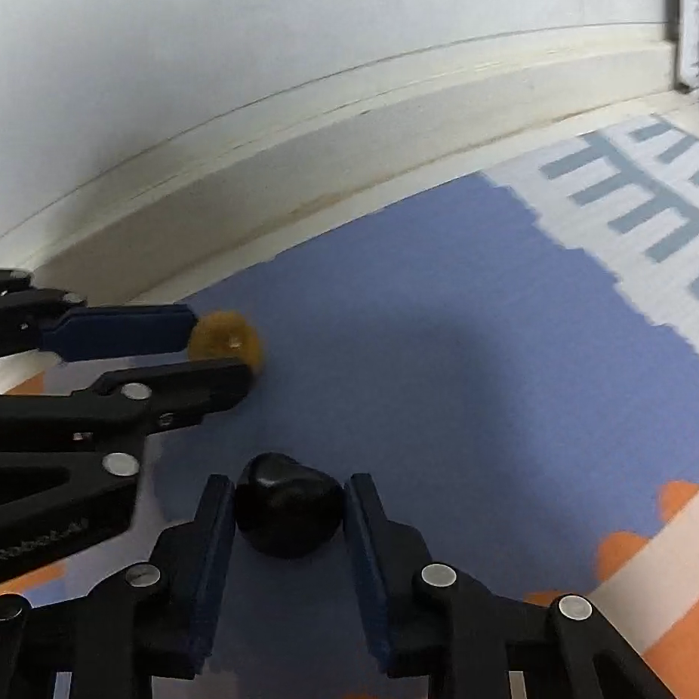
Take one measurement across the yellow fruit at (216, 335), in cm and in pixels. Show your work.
Physical size ≈ 2.5 cm
Edges: (192, 330), (261, 347)
Size in the image = sqrt((261 - 192)^2 + (347 - 330)^2) = 71 px
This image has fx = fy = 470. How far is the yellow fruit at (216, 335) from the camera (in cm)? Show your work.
Distance = focal length * physical size / size in the image = 470 * 2.5 / 71 = 16.5 cm
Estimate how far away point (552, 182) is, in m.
0.196
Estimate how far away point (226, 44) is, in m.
0.173
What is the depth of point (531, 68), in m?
0.210
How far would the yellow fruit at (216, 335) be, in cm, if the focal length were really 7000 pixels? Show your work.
Distance = focal length * physical size / size in the image = 7000 * 2.5 / 71 = 246.5 cm
